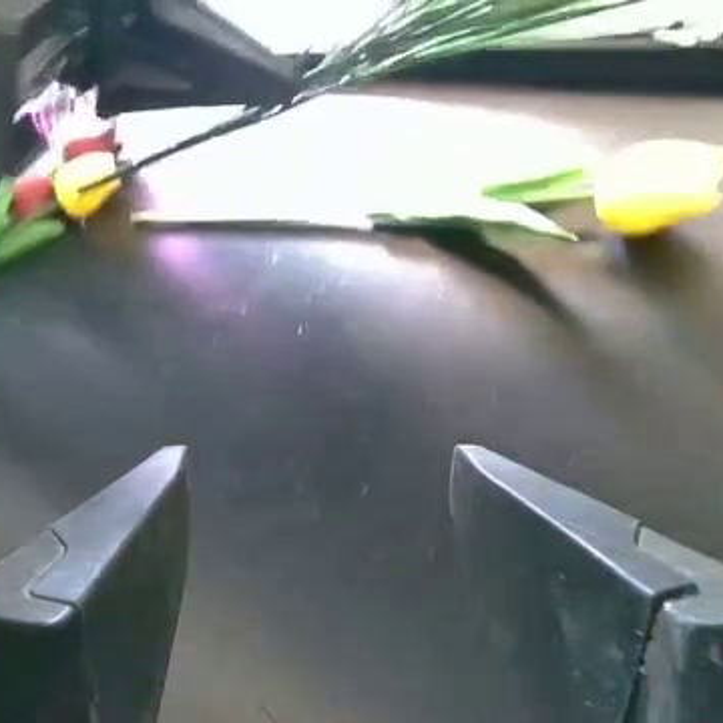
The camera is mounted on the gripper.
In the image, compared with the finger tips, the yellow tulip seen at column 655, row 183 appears higher.
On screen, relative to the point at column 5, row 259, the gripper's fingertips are lower.
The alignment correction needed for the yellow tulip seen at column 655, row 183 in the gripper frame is 13.4 centimetres right and 3.3 centimetres up.
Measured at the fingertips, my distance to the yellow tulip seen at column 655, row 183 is 21.2 centimetres.
